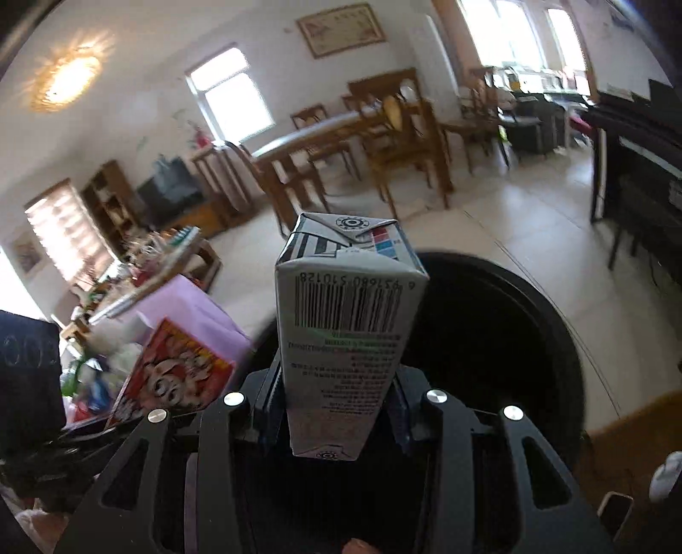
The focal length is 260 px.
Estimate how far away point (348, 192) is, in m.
2.381
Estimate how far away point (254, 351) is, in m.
0.213
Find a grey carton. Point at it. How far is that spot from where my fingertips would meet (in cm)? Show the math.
Where the fingertips would meet: pixel (337, 357), depth ≈ 12.9 cm
Grey carton: pixel (345, 324), depth ≈ 7.3 cm
Ahead = object depth − fingertip depth = 7.3 − 12.9 = -5.6 cm
Right of the fingertips ≈ 0.2 cm
Down from the fingertips ≈ -2.6 cm
Total distance = √(ahead² + right² + down²) = √((-5.6)² + 0.2² + (-2.6)²) = 6.2 cm
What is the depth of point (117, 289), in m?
1.848
